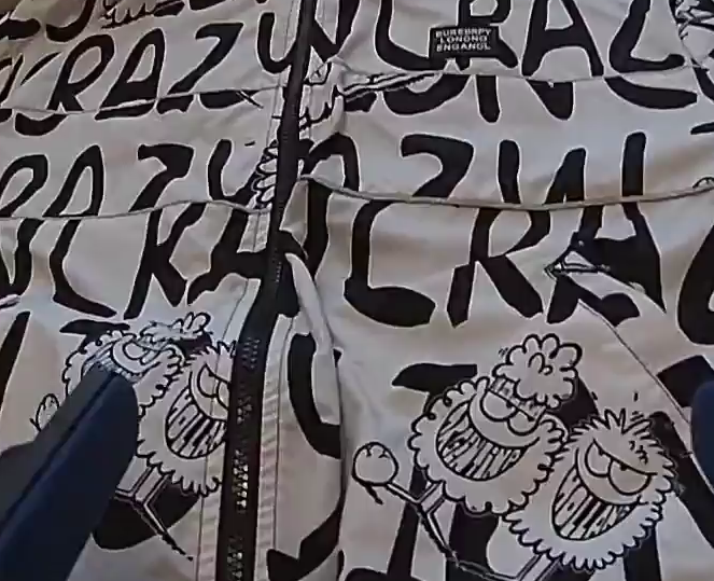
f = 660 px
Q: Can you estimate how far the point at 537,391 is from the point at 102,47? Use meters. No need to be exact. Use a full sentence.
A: The actual distance between the point at 102,47 and the point at 537,391 is close to 0.43 m.
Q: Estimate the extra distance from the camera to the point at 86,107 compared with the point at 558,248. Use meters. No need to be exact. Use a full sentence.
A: The depth offset of the point at 86,107 relative to the point at 558,248 is 0.15 m.
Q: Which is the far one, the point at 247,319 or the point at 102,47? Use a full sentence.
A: Between the point at 247,319 and the point at 102,47, the object deeper in the scene is the point at 102,47.
